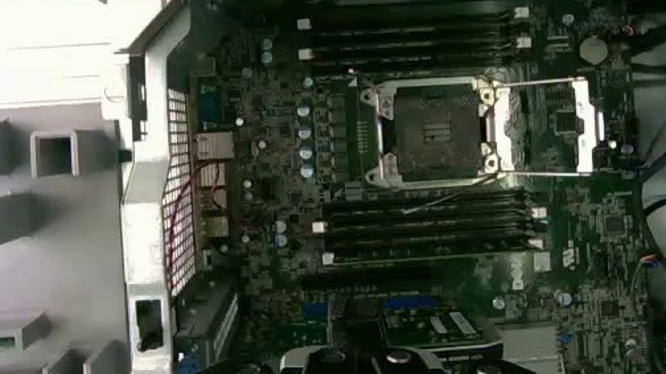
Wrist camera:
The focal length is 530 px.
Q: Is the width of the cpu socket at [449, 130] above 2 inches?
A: yes
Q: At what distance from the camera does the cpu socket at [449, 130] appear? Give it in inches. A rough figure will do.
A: 14 inches
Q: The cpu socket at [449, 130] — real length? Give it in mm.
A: 139 millimetres
